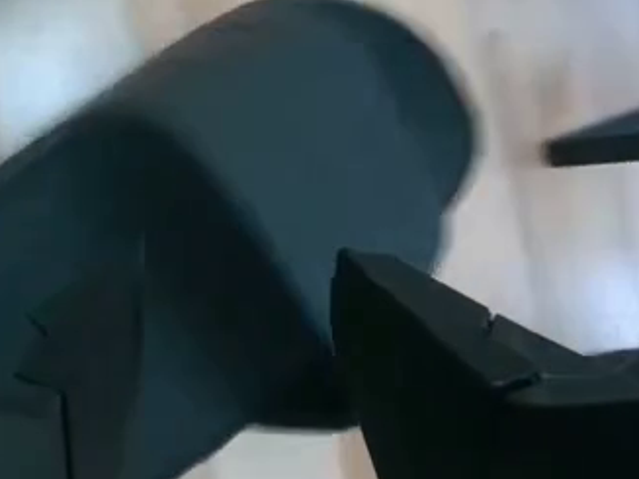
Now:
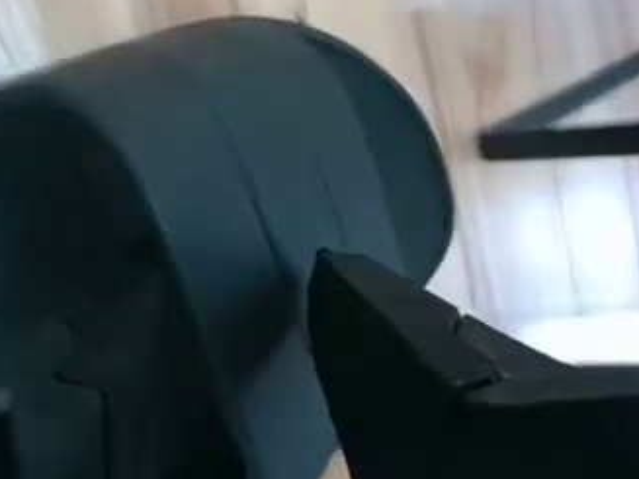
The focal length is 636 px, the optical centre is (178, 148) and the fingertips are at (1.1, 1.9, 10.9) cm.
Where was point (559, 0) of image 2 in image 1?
[624, 41]
